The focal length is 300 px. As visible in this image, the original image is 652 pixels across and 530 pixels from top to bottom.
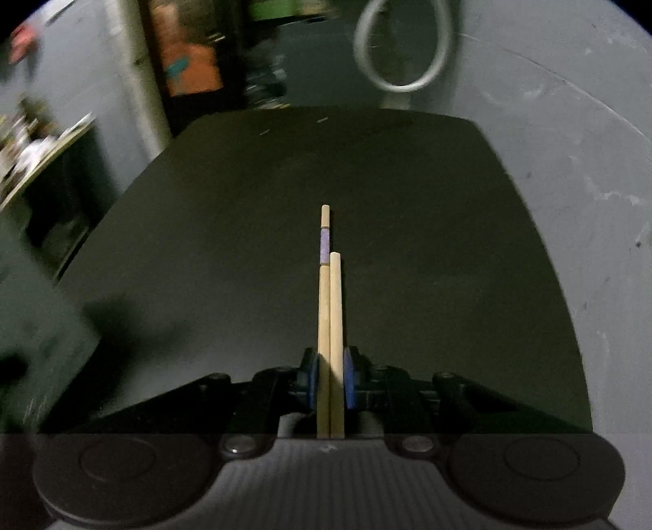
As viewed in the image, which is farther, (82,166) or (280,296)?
(82,166)

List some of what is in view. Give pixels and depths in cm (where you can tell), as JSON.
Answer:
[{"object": "grey wall", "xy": [571, 142], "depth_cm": 17.2}, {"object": "white ring", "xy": [403, 53]}, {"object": "dark table", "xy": [244, 203], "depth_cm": 27.7}]

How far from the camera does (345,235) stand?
9.48 inches

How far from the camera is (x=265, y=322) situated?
0.20 m

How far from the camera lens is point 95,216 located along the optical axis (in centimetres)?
98.9

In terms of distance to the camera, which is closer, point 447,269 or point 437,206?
point 447,269

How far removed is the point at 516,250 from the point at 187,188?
1.125 feet

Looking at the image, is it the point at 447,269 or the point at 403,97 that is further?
the point at 403,97

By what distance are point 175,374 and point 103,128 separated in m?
1.02

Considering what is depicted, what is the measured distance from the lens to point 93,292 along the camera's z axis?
0.727ft

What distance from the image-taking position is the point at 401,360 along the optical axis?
6.85 inches

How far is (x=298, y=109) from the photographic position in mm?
435

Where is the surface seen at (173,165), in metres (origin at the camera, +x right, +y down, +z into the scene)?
(-0.213, -0.162, 0.350)

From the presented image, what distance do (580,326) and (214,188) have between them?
0.37m

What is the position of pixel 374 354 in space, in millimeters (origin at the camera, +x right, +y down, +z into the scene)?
(26, 41, 178)

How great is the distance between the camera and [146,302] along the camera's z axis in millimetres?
211

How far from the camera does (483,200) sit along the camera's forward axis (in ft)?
0.87

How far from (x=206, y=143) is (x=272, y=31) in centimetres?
163.8
